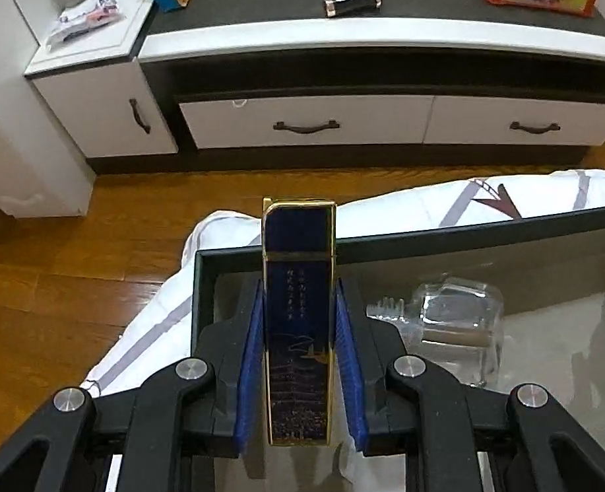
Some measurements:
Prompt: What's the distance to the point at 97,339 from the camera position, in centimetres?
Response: 89.5 centimetres

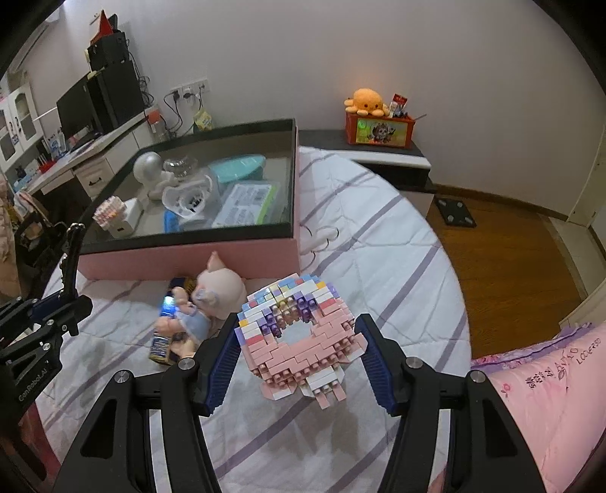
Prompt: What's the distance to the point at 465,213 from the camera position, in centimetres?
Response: 122.2 centimetres

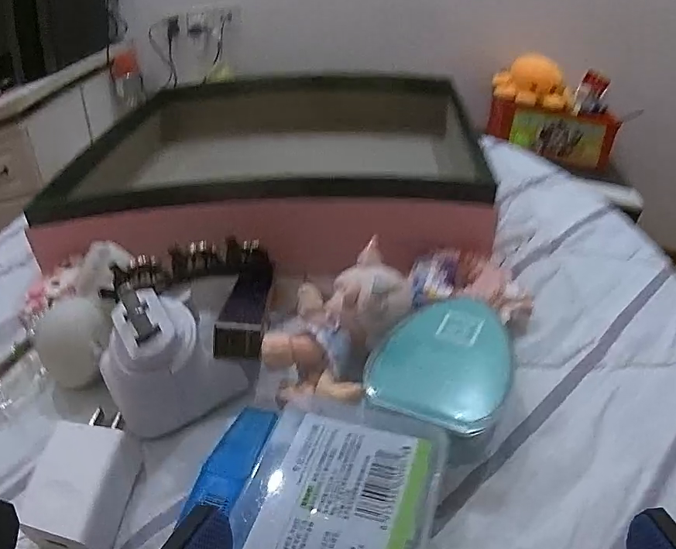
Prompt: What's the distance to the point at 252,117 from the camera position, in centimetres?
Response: 43.8 centimetres

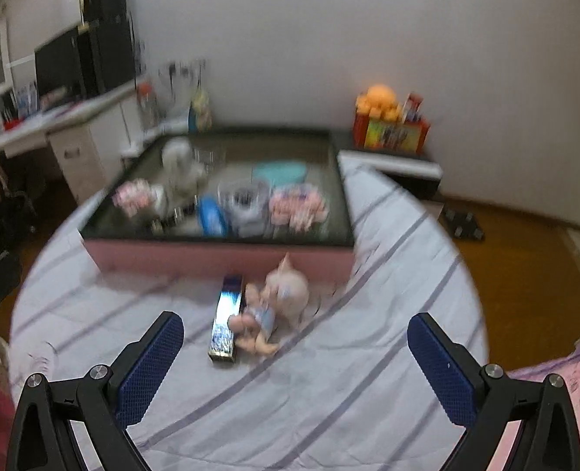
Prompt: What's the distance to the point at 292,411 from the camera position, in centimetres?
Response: 16.4 centimetres

